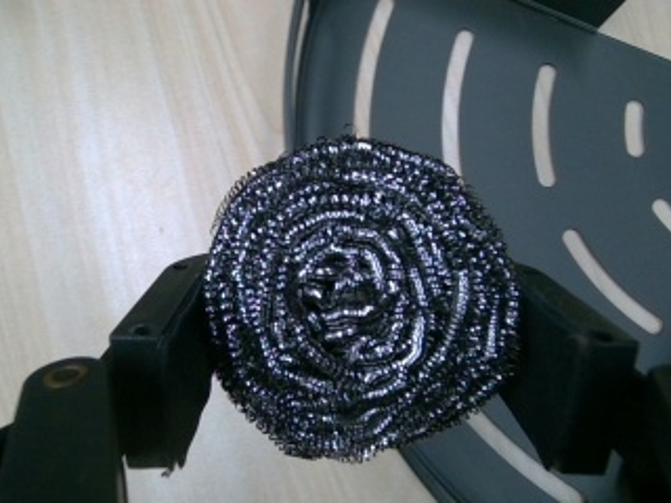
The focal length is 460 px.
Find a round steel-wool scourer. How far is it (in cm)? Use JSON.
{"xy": [361, 286], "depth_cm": 6.4}
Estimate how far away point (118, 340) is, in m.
0.065
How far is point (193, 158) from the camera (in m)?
0.216
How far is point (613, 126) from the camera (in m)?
0.204
